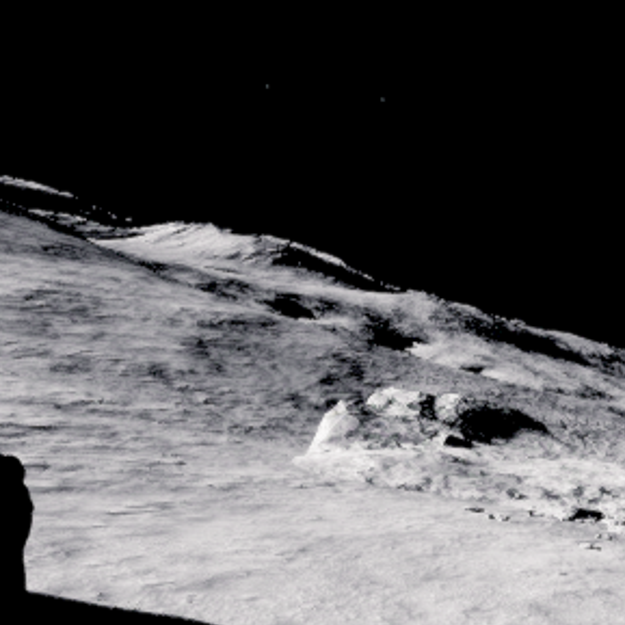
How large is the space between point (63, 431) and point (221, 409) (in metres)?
20.3

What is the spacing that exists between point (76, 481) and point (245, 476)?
7.12 metres

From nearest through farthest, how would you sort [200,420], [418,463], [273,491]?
[273,491], [418,463], [200,420]

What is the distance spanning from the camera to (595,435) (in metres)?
72.8

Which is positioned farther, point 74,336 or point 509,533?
point 74,336

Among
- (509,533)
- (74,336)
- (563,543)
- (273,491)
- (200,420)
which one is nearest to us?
(563,543)

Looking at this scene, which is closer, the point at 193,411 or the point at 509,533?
the point at 509,533

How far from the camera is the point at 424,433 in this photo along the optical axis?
4527 centimetres

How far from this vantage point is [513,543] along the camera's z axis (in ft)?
55.1

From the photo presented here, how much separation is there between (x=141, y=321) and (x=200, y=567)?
73940 millimetres

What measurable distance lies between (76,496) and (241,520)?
4387 millimetres

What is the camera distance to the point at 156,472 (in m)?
25.2

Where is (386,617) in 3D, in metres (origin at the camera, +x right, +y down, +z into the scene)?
(1.10, 4.29, 9.77)

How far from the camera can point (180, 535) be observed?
1511 centimetres

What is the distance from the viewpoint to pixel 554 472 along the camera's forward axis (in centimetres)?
3794

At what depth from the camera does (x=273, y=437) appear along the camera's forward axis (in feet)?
151

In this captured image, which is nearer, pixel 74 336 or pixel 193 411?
pixel 193 411

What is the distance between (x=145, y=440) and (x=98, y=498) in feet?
51.8

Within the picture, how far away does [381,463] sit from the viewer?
33708mm

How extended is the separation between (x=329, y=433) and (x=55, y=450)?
20070 mm

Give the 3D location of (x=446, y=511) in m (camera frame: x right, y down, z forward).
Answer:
(4.70, 6.90, 23.39)

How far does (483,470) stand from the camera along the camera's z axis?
1364 inches

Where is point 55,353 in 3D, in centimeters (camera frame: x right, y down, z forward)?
(-1952, 340, 6085)
